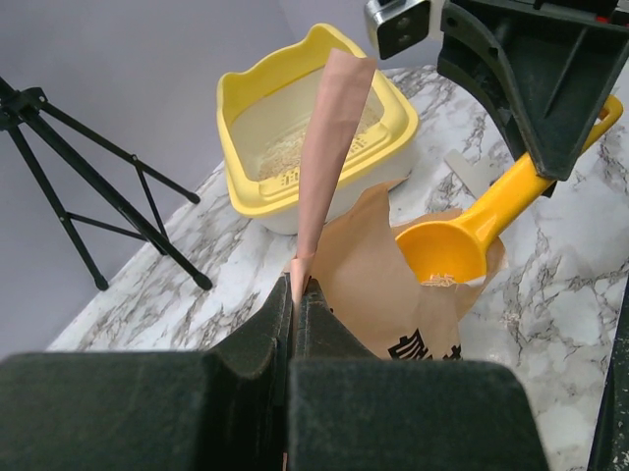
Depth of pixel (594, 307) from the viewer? About 0.34 m
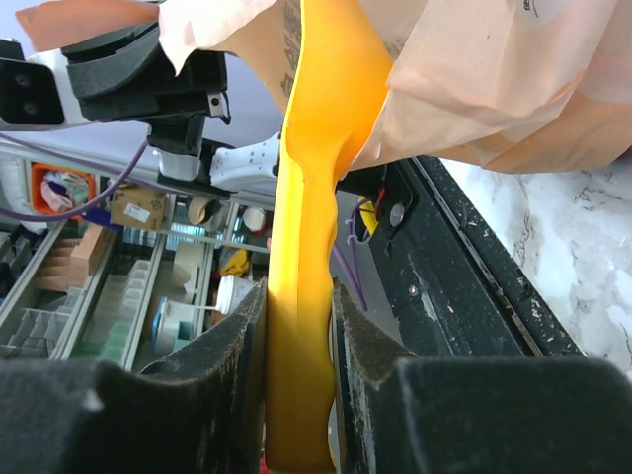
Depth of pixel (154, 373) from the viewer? About 0.07 m
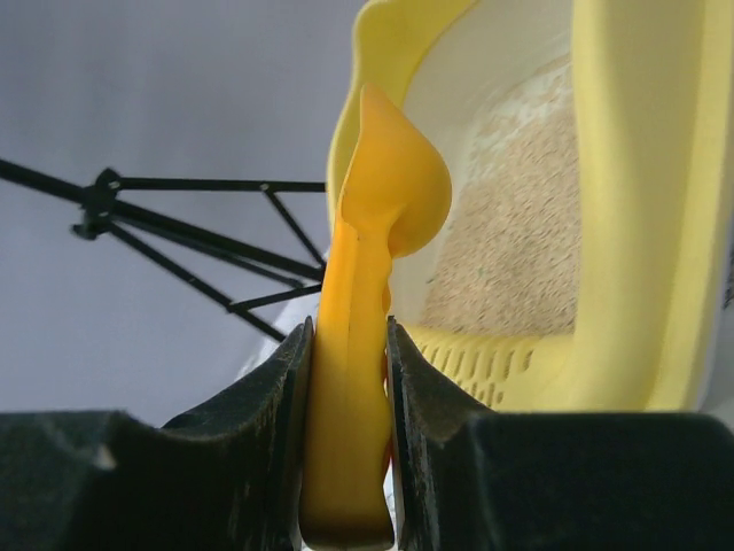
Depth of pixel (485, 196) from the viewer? About 0.41 m
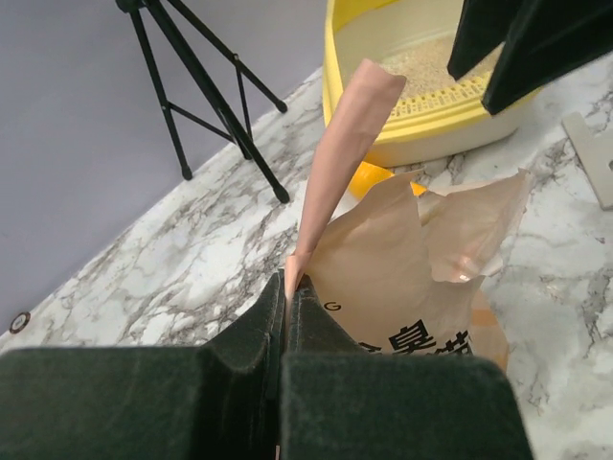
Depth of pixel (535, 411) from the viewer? About 0.31 m
